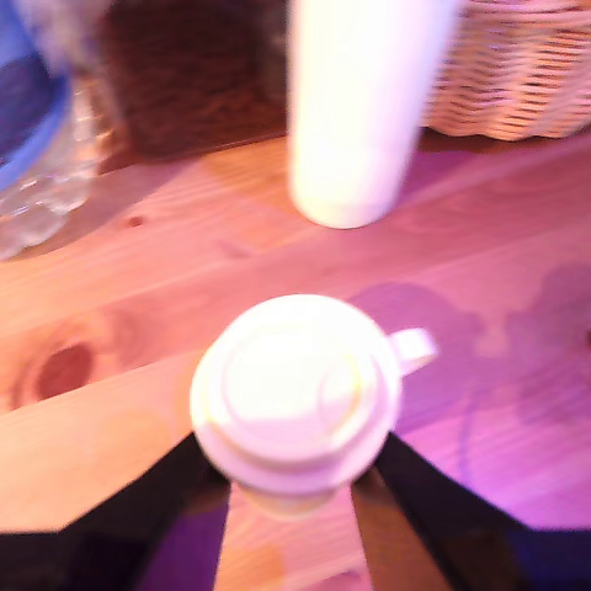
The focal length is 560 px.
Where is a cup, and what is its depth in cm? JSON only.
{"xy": [294, 390], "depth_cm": 9.2}
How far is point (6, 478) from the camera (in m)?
0.309
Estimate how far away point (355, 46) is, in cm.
21.8
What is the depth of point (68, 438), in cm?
31.5
